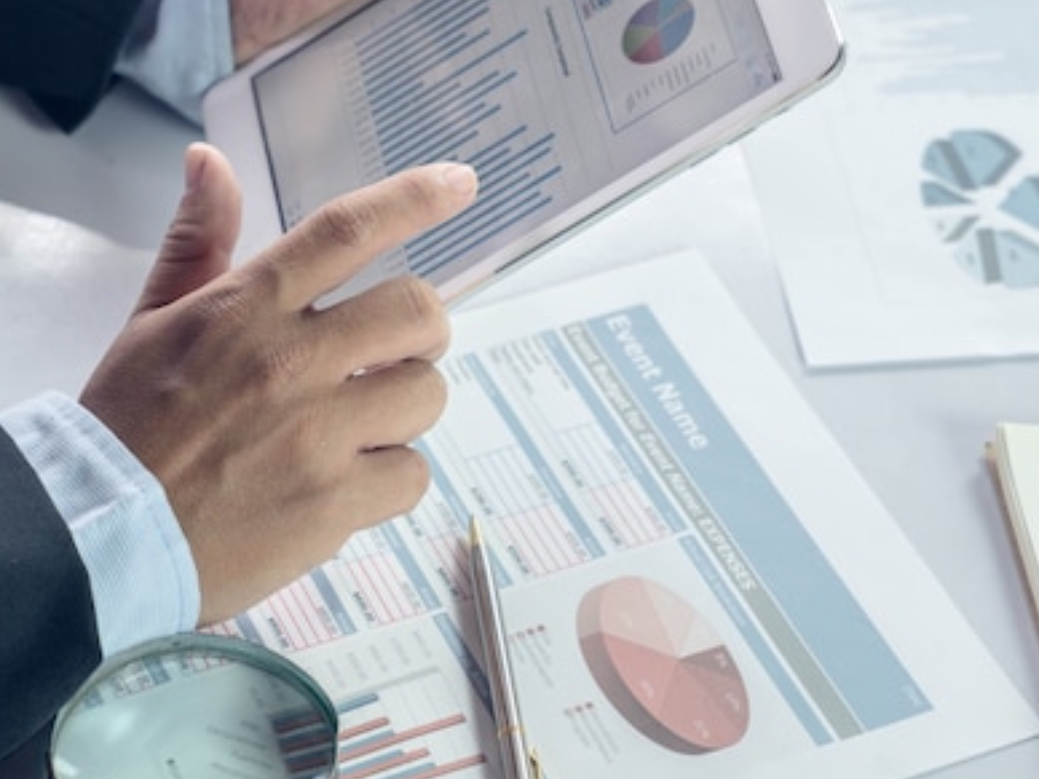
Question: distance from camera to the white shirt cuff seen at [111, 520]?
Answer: Around 88.5 centimeters.

